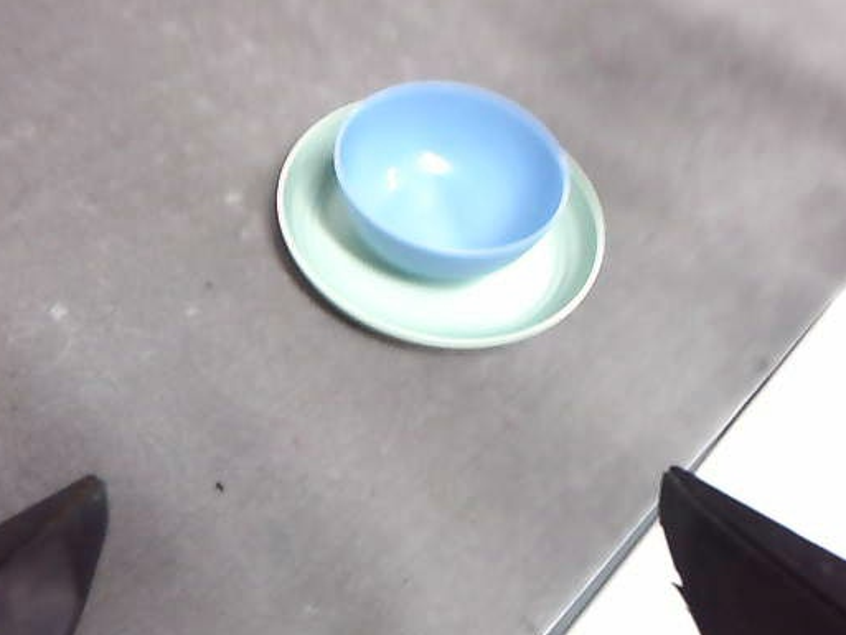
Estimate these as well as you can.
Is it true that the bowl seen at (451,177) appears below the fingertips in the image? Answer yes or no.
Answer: No.
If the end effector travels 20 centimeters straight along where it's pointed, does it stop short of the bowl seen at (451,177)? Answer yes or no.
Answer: Yes.
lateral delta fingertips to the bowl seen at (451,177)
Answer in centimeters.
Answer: Right by 4 centimeters.
